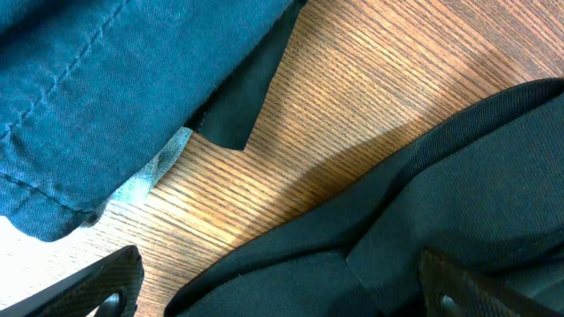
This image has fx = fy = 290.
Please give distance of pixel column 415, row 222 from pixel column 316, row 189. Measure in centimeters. Approximately 4.8cm.
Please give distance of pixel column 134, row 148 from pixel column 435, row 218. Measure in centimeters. Approximately 12.6cm.
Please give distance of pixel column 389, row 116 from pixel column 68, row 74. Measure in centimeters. Approximately 11.6cm.
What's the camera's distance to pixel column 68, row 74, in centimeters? Approximately 6.0cm.
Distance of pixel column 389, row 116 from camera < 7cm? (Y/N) N.
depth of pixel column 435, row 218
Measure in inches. Approximately 5.1in.
